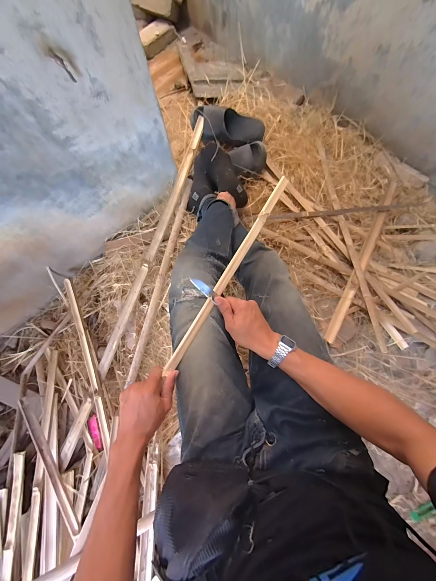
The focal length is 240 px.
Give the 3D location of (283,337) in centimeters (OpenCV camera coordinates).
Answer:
(12.4, 9.0, 45.8)

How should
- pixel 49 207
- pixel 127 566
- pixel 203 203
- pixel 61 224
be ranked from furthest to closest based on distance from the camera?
pixel 203 203
pixel 61 224
pixel 49 207
pixel 127 566

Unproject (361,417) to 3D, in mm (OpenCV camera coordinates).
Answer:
(228, 201, 384)

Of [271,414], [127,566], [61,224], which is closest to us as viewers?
[127,566]

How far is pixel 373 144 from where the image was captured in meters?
0.969

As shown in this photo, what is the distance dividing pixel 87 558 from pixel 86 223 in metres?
0.772

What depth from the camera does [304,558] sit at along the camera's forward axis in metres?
0.302

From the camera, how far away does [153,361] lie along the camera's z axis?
84.2 cm

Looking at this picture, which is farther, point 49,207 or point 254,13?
point 254,13

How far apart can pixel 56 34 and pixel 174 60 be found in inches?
39.81

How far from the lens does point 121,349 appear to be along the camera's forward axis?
846 millimetres

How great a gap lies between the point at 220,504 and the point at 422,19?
49.57 inches

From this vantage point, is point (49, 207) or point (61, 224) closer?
point (49, 207)

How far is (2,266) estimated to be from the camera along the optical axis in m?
0.682

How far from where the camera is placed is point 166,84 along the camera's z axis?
3.852ft

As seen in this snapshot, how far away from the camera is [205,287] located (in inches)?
19.51

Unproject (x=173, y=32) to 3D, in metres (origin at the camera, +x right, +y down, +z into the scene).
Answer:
(-0.224, -1.308, 1.226)

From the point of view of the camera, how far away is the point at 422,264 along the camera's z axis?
0.864m

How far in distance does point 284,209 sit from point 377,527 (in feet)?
2.811

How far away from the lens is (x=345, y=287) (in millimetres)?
794

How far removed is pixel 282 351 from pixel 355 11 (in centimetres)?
110.9

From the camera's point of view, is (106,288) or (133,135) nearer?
(133,135)

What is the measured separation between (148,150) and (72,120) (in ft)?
0.745
